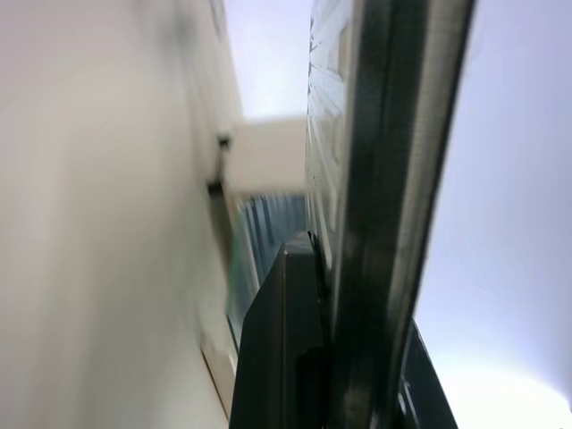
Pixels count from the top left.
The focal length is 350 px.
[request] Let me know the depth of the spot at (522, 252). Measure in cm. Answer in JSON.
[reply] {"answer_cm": 74.7}
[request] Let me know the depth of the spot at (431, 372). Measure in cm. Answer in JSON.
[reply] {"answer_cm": 6.4}
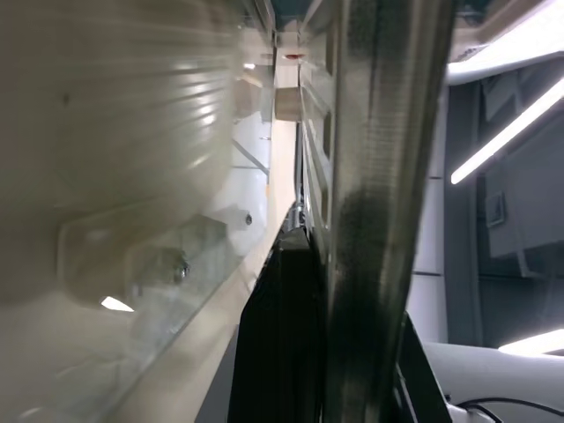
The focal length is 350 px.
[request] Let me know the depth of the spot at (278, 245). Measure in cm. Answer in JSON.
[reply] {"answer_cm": 7.6}
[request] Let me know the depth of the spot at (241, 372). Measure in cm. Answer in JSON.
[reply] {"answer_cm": 5.7}
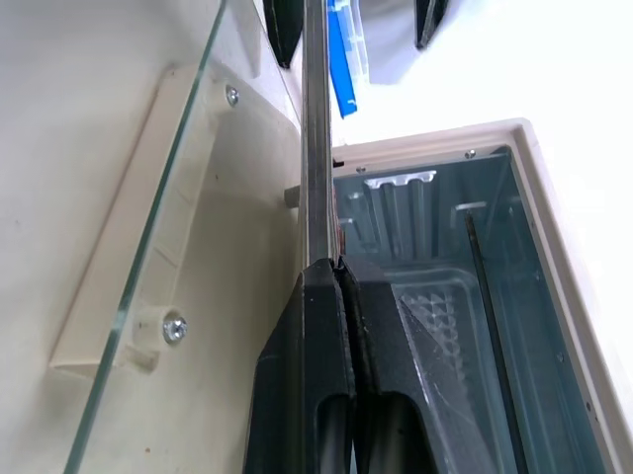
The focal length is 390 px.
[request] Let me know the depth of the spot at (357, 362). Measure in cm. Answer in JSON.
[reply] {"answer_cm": 6.2}
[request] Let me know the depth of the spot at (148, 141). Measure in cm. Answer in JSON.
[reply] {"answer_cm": 17.3}
